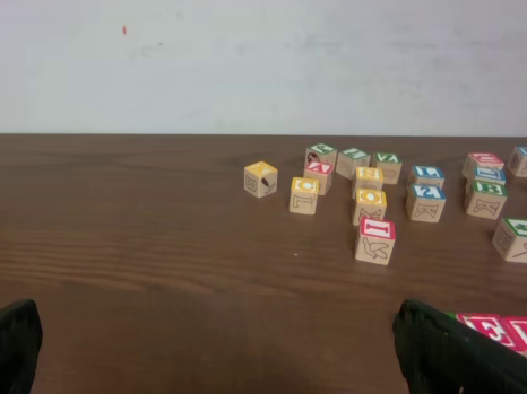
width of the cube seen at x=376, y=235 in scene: 3 cm.
